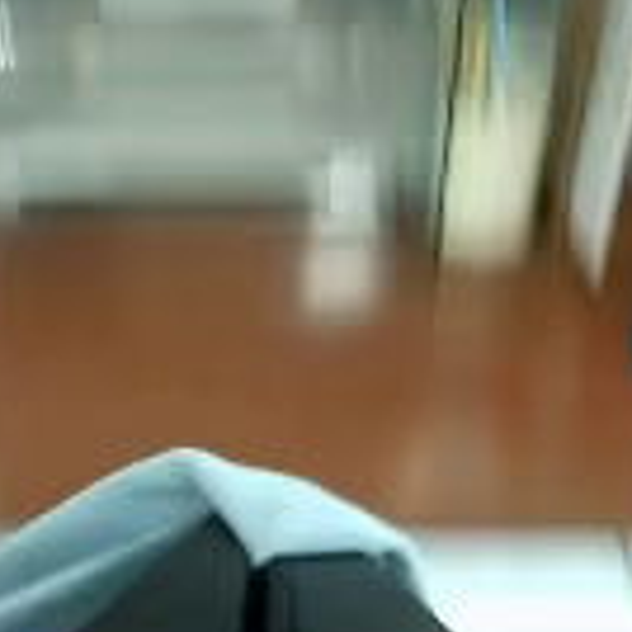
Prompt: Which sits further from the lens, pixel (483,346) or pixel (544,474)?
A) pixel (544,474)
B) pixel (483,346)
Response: B) pixel (483,346)

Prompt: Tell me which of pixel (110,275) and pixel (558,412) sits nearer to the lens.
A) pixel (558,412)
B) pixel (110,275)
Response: A) pixel (558,412)

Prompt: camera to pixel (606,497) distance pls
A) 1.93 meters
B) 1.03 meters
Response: B) 1.03 meters

